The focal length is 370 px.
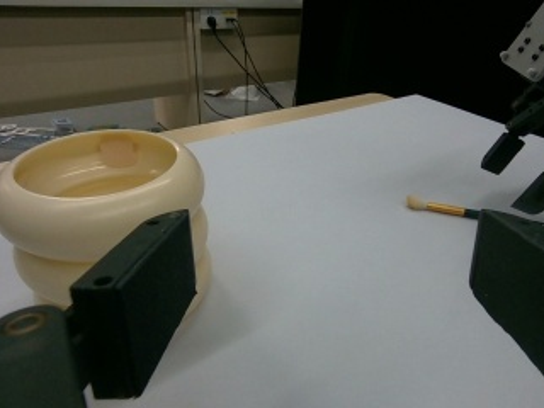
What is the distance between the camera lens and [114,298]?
0.07 metres

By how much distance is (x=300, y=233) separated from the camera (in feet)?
1.03

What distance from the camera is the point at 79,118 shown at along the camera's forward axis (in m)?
2.20

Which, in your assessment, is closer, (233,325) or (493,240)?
(493,240)

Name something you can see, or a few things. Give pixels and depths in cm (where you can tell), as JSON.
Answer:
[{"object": "brush", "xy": [456, 208], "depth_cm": 34.3}, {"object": "pot", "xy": [99, 194]}]

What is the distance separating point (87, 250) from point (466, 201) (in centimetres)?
34.7

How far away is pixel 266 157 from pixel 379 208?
151mm

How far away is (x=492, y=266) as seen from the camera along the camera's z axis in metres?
0.09

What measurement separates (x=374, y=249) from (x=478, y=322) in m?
0.09

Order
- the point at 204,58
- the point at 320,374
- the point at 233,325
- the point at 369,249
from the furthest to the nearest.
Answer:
1. the point at 204,58
2. the point at 369,249
3. the point at 233,325
4. the point at 320,374

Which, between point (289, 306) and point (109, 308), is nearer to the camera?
point (109, 308)

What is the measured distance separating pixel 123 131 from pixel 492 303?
8.82 inches

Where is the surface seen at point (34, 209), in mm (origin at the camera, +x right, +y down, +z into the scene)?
(-103, 3, 170)

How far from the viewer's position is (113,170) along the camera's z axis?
253mm

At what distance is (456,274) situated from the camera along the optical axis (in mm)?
276

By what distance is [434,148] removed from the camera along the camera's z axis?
47.9 centimetres

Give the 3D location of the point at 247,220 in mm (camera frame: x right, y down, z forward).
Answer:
(-21, 14, 328)

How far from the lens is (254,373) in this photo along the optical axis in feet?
0.67
